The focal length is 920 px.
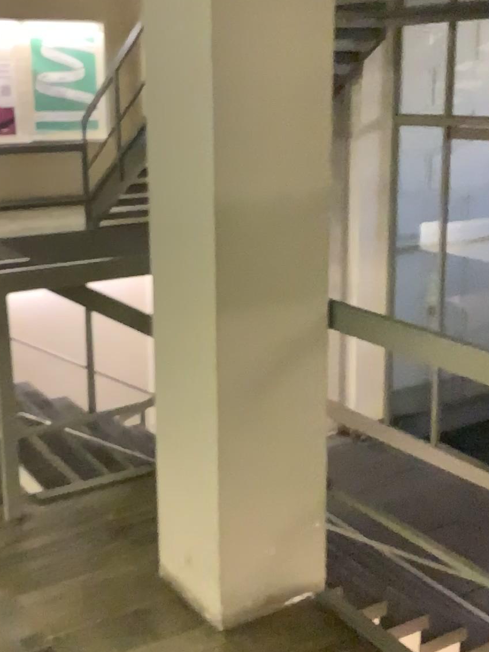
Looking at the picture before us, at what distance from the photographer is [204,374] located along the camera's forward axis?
250cm

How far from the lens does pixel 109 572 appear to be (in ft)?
9.55

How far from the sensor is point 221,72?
2254 mm

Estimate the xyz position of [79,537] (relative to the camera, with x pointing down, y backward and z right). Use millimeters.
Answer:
(714, -3124, -557)

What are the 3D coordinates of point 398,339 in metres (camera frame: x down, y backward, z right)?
(0.04, -2.40, 0.40)

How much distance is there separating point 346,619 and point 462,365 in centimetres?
86

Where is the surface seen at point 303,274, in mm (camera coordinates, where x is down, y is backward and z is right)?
(-140, -2533, 162)

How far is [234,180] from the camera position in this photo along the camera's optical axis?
7.67 feet

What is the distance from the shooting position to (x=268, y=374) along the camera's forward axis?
253 cm

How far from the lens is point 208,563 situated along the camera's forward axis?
266 centimetres

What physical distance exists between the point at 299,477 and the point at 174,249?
752 mm

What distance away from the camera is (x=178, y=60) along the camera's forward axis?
239cm

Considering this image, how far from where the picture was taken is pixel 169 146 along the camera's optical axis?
8.18ft

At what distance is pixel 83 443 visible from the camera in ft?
12.8
